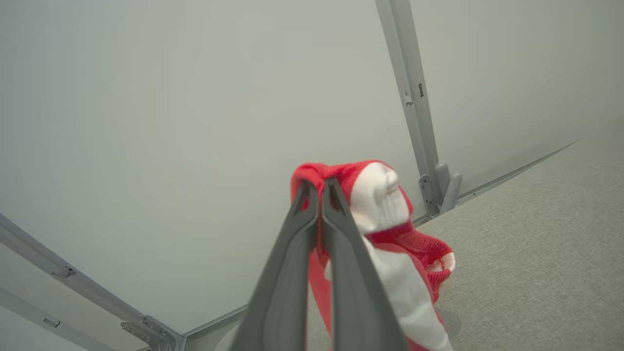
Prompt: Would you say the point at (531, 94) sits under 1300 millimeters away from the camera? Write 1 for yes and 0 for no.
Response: 1

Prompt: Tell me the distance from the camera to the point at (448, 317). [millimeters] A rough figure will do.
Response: The depth is 279 millimeters.

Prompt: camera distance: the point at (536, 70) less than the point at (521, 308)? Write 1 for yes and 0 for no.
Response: 0

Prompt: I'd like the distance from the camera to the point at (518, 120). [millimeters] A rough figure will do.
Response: Around 554 millimeters.

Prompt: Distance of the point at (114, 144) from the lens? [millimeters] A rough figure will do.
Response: 410 millimeters or so.

